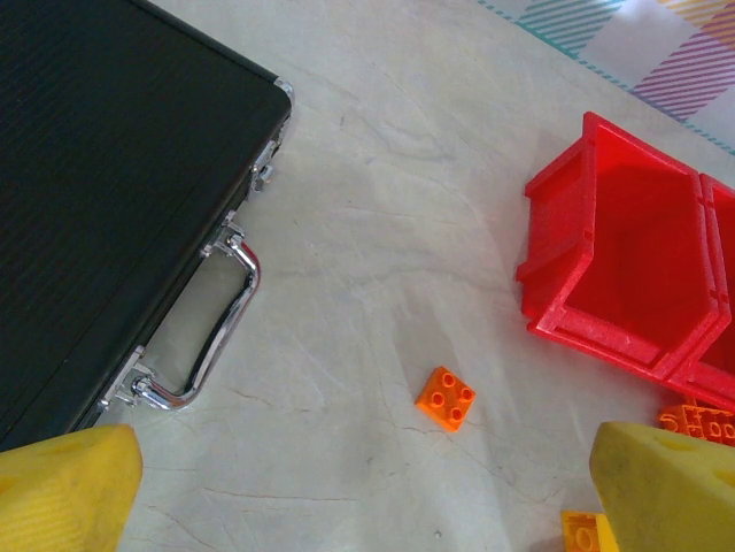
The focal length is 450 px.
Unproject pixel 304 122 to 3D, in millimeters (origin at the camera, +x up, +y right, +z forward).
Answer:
(123, -44, 358)

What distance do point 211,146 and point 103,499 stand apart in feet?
0.677

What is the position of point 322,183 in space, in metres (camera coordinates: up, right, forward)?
(0.071, -0.029, 0.342)

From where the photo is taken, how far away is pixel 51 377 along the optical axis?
187 millimetres

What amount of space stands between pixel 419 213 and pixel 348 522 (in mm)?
226

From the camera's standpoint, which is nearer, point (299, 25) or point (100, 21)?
point (100, 21)

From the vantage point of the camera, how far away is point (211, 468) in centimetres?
24.6

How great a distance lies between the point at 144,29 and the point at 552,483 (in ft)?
1.294

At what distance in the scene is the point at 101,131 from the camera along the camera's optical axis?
0.232m

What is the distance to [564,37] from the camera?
539 mm

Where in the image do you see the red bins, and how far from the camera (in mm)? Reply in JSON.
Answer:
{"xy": [626, 265], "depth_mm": 406}

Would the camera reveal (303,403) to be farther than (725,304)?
No

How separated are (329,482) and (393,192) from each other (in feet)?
0.712

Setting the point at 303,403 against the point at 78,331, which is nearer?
the point at 78,331

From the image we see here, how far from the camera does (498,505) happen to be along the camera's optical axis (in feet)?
0.961

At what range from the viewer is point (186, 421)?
0.250m

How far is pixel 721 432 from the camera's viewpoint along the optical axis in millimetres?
357

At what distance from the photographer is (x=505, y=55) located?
1.598 feet
